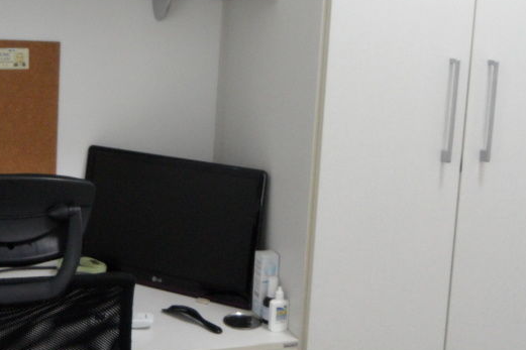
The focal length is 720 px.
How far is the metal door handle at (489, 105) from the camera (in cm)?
154.2
